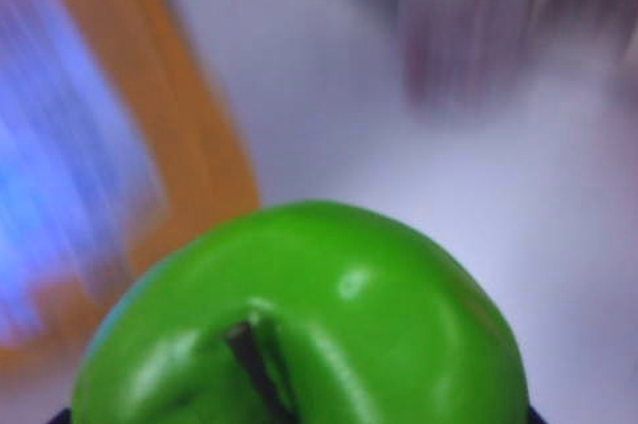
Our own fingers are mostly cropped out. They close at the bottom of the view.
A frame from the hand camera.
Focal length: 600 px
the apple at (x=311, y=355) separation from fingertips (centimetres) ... 1.8
